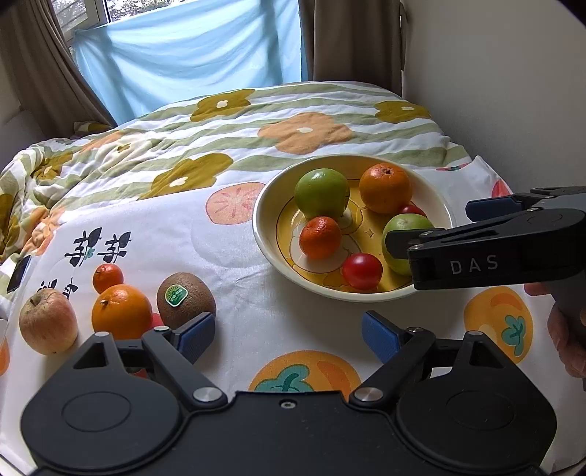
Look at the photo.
Keeping the large orange at (123,311) where it is, which way must the red tomato at (361,268) be moved to reach it, right or left?
Answer: left
Keeping the camera still, which direction would the fruit at (385,185) have to move to be centred left-to-right in the image? Answer left or right.
Answer: left
Which side of the image would the green apple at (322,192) move toward on its way to the large orange at (123,311), the left or the right?
Answer: left
If the fingers spread to 0.9 inches, is the red tomato at (361,268) too wide for them? Answer yes or no.
Answer: Yes.
Toward the red tomato at (361,268), does the fruit at (385,185) need to move up or down in the image?
Answer: down
